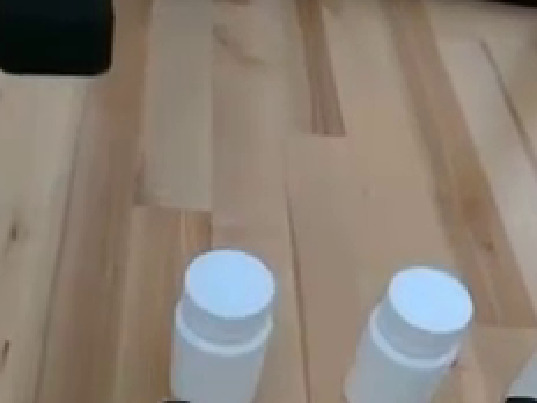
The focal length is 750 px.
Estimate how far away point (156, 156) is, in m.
0.443
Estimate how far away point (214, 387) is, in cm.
31.5
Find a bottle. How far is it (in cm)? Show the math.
Position in the image: (424, 311)
Endpoints: (367, 327), (449, 369)
Span in pixels = √((449 − 367)² + (369 − 327)²) = 92 px
Physical span ≈ 3.8 cm
Distance = focal length × physical span / span in pixels = 750 × 3.8 / 92 = 31.0 cm
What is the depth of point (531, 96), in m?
0.562
